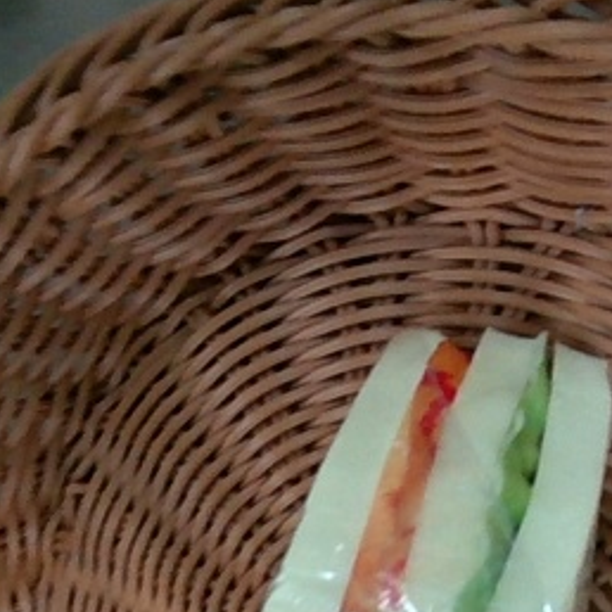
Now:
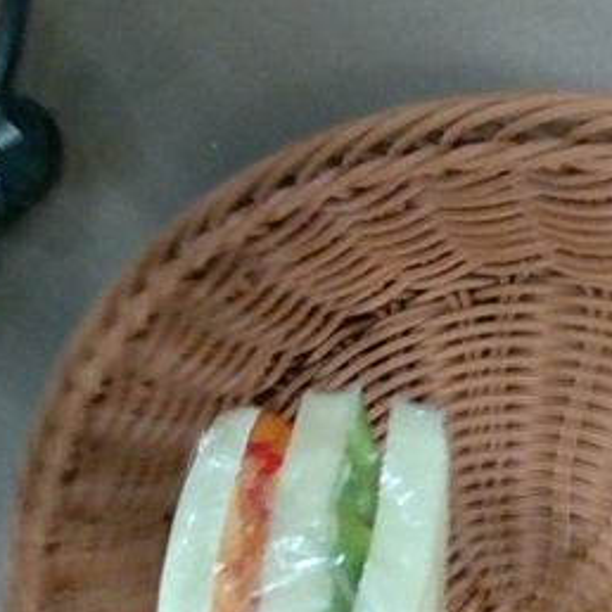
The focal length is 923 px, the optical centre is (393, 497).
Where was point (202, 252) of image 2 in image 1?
[167, 63]
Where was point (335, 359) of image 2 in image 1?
[307, 262]
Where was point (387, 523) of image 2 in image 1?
[318, 544]
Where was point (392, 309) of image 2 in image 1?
[396, 220]
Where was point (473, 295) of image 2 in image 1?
[502, 232]
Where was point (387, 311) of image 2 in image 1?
[389, 221]
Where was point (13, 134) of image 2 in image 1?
out of view
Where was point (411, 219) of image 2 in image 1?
[458, 106]
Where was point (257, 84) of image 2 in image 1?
out of view
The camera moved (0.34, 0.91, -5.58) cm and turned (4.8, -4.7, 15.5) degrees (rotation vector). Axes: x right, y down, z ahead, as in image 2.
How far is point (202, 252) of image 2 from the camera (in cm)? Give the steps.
Same point in image 1: (167, 63)
Lens distortion: small
Without the rotation = (167, 63) rotated by (-4.8, 4.7, -15.5) degrees = (159, 222)
Shift in x = 159 - 202 = -43 px
Pixels from centre = 159 - 393 = -234 px
Depth = (focal length * move right - pixels from centre * move ahead) / shift = (923 * 0.34 - (-234) * (-5.58)) / (-43) = (313.82 - 1305.72) / (-43) = -991.9 / (-43) = 23.1 cm
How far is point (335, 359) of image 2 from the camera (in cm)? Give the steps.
Same point in image 1: (307, 262)
Lens distortion: small
Without the rotation = (307, 262) rotated by (-4.8, 4.7, -15.5) degrees = (335, 364)
Shift in y = 364 - 359 = 5 px, too small to triangulate
Depth by eye ≈ 26.6 cm
